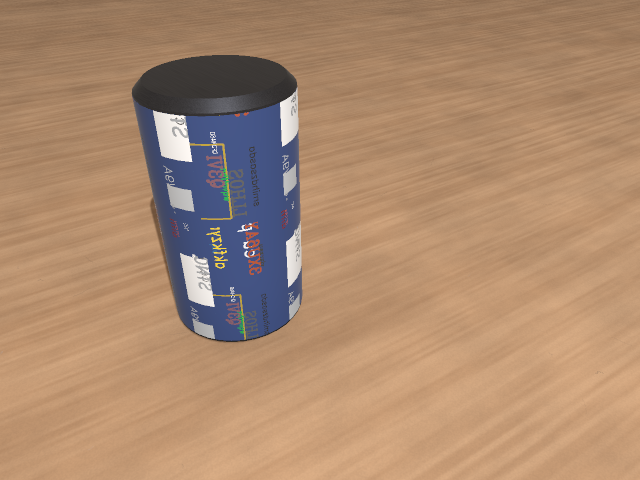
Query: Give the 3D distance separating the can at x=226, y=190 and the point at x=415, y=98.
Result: That's roughly 39.2 centimetres.
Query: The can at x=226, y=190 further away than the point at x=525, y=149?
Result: no
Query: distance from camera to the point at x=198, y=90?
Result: It's 19.0 centimetres away.
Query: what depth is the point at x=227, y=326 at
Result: It's roughly 24.0 centimetres from the lens.
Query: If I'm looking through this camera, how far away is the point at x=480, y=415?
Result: About 21.7 centimetres from the camera.
